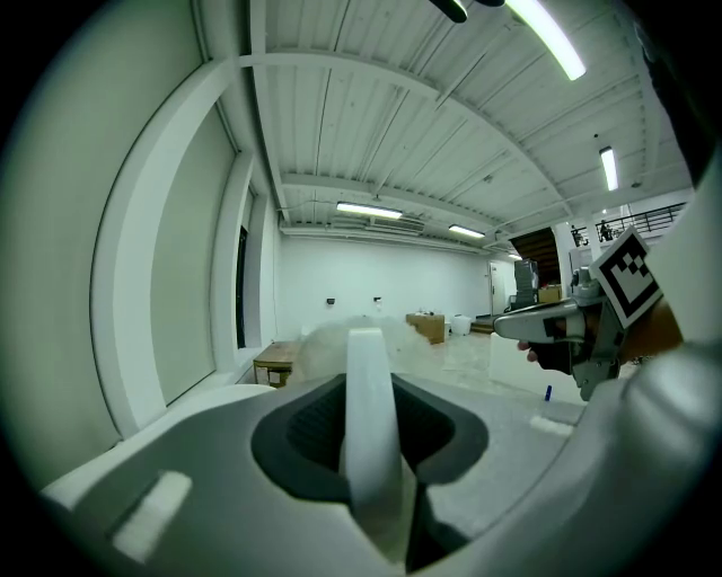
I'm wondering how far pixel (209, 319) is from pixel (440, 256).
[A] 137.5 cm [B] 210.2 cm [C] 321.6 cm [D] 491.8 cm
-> D
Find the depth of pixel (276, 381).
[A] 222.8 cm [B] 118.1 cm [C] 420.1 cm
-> B
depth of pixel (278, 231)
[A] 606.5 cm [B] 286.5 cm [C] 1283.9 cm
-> B
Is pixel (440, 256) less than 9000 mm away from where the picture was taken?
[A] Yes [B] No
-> A
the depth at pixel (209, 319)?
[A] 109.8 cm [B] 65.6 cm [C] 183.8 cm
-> A
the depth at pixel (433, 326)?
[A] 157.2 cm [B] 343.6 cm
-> B
